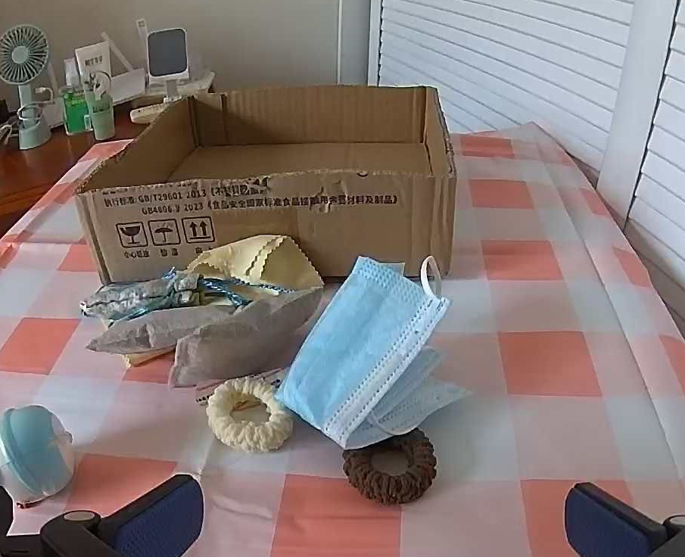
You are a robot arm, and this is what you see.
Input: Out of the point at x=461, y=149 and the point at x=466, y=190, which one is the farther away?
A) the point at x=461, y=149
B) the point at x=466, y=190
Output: A
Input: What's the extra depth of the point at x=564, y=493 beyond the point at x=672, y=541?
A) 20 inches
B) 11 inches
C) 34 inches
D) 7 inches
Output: D
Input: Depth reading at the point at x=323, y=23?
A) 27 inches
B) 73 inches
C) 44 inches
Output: C
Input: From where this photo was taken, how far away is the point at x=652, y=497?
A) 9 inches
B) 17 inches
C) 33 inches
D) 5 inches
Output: A
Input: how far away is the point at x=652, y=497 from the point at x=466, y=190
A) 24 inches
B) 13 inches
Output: B
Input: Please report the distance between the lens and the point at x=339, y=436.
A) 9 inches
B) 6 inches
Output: A
